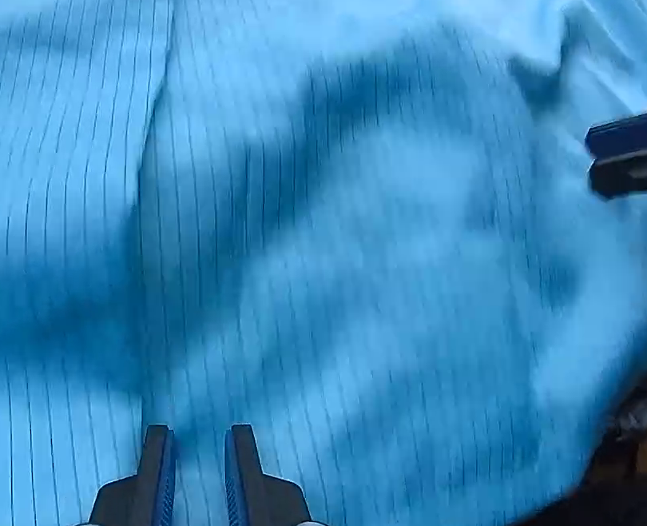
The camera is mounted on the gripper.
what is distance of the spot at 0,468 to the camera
91 mm
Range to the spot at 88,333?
113 mm
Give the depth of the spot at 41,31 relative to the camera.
141 mm
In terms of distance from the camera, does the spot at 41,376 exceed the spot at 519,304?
no
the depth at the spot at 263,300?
132 mm
